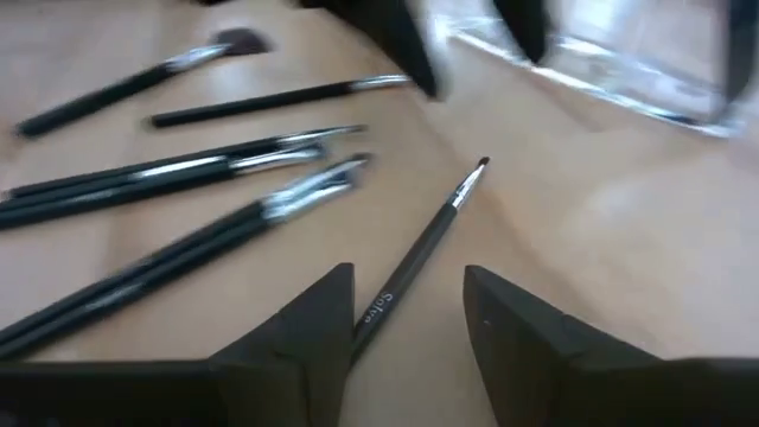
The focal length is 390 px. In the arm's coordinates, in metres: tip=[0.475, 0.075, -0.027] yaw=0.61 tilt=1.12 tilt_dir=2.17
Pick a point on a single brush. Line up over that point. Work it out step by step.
Single brush: at (391, 298)
Spot straight below the gripper: (410, 305)
Offset right in the picture: about -0.006 m
Offset up in the picture: about 0.002 m
Picture right, in the arm's axes = (cos(yaw), sin(yaw)) = (cos(0.61), sin(0.61)) = (0.820, 0.573)
Picture up, in the arm's axes = (-sin(yaw), cos(yaw)) = (-0.573, 0.820)
Move = offset right * picture right + offset up * picture up = -0.006 * (0.820, 0.573) + 0.002 * (-0.573, 0.820) = (-0.006, -0.002) m
Target = tip + move = (0.475, 0.075) + (-0.006, -0.002) = (0.469, 0.073) m
Distance to move = sqrt((-0.006)^2 + (-0.002)^2) = 0.006 m
Lined up before the move (within 0.02 m)? 0.006 < 0.02, so yes
